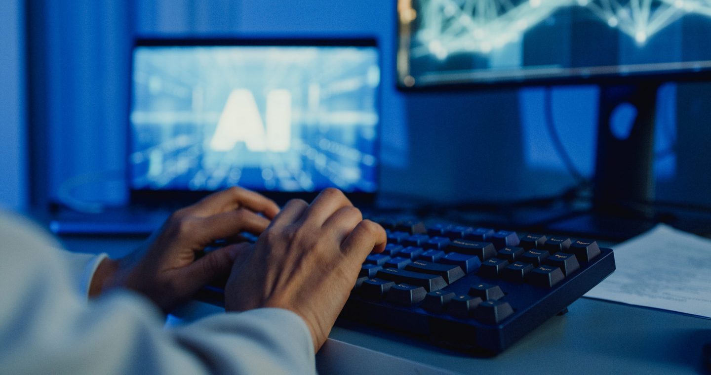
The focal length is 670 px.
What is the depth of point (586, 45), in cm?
68.3
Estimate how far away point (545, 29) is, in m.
0.706
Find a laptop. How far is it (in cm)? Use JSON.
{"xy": [243, 124], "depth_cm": 84.4}
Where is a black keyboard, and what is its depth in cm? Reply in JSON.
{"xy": [468, 283], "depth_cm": 43.2}
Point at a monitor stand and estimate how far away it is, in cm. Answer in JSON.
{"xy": [620, 166], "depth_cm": 72.4}
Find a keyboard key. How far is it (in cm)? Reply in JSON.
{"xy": [413, 278], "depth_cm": 42.8}
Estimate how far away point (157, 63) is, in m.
0.857
